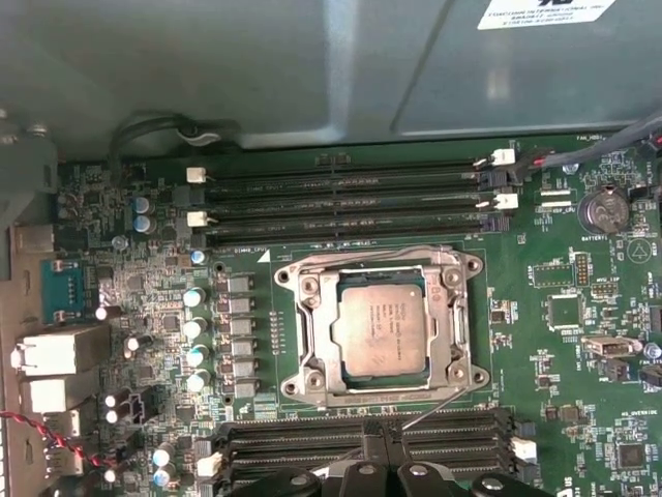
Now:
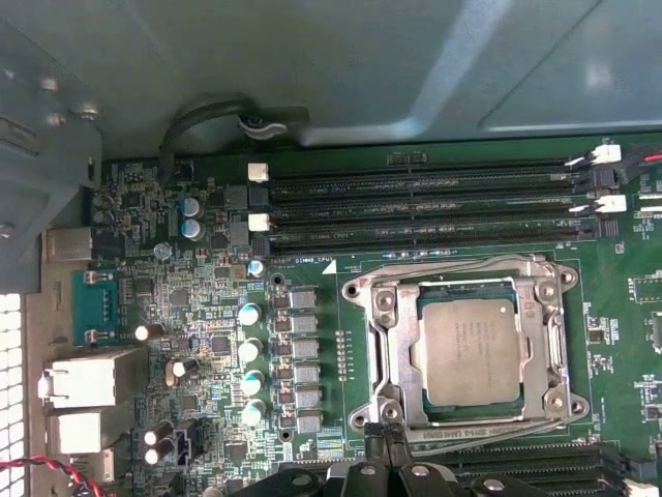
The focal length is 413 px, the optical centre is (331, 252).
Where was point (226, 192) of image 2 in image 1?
[173, 190]
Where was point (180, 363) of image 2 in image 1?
[134, 339]
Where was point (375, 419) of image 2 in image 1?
[302, 388]
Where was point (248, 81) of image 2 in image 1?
[172, 103]
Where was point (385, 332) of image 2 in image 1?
[310, 313]
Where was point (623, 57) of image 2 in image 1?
[482, 82]
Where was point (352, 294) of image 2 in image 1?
[283, 280]
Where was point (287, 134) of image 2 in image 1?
[223, 140]
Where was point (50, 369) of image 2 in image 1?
[21, 343]
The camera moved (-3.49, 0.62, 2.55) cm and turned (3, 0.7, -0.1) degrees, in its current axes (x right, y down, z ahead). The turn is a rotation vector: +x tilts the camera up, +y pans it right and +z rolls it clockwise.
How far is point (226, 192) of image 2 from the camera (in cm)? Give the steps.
Match in image 1: (173, 190)
Lens distortion: small
With the camera's turn undone = (173, 190) rotated by (-3, -0.7, 0.1) degrees = (168, 211)
Disparity in x = 168 - 226 = -58 px
Pixels from centre = 168 - 331 = -163 px
Depth = (focal length · move right - pixels from centre · move ahead) / disparity = (413 · (-3.49) - (-163) · 2.55) / (-58) = (-1441.37 - (-415.65)) / (-58) = -1025.72 / (-58) = 17.7 cm
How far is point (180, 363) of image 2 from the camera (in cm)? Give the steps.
Match in image 1: (134, 339)
Lens distortion: small
With the camera's turn undone = (134, 339) rotated by (-3, -0.7, 0.1) degrees = (125, 362)
Disparity in x = 125 - 180 = -55 px
Pixels from centre = 125 - 331 = -206 px
Depth = (focal length · move right - pixels from centre · move ahead) / disparity = (413 · (-3.49) - (-206) · 2.55) / (-55) = (-1441.37 - (-525.3)) / (-55) = -916.07 / (-55) = 16.7 cm
